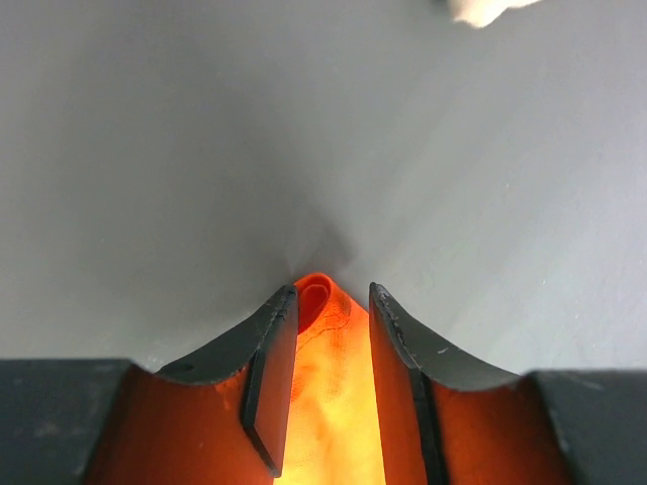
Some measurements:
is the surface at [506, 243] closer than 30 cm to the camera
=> Yes.
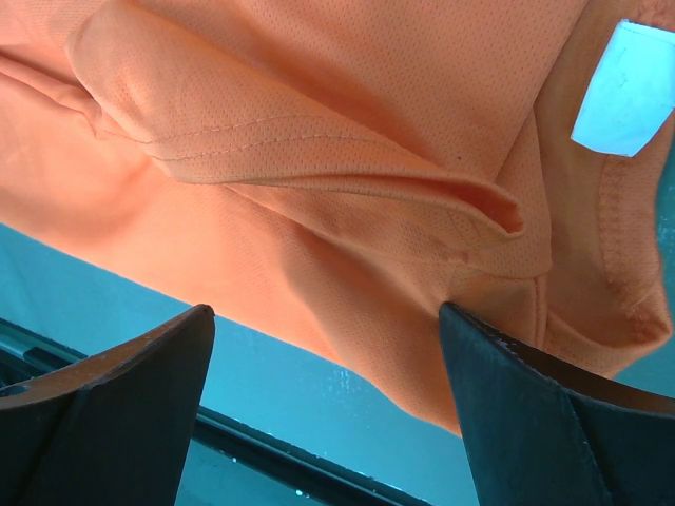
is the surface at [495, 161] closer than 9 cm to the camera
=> No.
